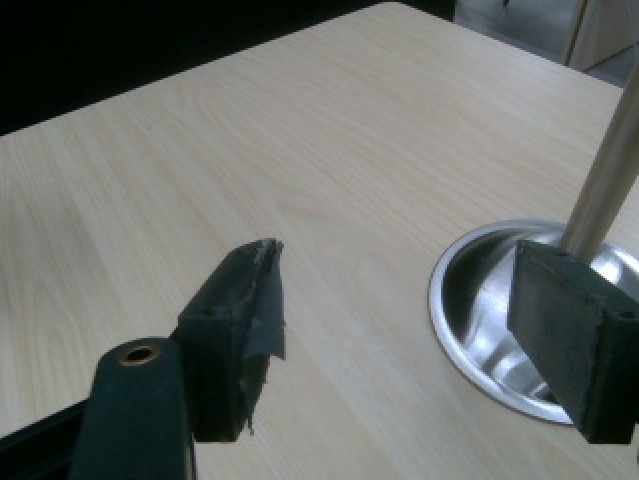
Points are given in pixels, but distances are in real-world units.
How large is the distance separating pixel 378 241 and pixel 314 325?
0.08 meters

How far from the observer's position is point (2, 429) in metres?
0.25

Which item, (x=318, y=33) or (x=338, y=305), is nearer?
(x=338, y=305)

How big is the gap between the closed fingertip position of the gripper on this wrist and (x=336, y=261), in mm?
191

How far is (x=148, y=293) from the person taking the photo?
0.995ft

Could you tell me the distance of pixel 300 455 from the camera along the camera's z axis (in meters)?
0.22

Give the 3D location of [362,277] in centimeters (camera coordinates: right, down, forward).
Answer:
(2.9, 2.5, 29.0)

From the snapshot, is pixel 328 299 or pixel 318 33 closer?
pixel 328 299

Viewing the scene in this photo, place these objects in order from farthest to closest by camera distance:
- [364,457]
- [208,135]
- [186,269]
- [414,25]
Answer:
[414,25] → [208,135] → [186,269] → [364,457]

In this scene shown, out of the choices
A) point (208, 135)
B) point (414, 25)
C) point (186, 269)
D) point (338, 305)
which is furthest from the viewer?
point (414, 25)

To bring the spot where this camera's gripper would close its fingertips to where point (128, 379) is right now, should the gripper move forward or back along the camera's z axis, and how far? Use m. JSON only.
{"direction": "back", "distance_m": 0.049}

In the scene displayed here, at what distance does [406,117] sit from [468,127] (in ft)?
0.19

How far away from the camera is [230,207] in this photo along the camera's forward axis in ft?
1.15

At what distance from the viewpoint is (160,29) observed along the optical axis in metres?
0.74

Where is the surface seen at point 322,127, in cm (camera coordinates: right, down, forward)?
(0.4, -10.6, 41.1)

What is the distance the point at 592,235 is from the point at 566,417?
9.4cm

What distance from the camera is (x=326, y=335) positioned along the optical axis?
0.869 feet

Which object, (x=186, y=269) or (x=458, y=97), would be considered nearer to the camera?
(x=186, y=269)

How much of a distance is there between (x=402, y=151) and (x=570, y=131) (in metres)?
0.15

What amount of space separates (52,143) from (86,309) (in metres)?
0.23

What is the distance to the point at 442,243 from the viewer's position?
0.986 feet

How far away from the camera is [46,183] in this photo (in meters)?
0.40

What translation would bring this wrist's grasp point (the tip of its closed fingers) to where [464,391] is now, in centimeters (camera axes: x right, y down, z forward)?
(6.1, 7.6, 11.9)

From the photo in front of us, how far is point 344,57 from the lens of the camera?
1.640ft

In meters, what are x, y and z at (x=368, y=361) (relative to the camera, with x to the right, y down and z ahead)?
(0.029, 0.070, 0.250)

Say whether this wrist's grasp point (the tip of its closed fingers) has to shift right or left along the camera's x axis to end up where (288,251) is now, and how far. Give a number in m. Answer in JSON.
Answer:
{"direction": "left", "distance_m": 0.039}

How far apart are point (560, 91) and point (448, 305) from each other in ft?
0.95
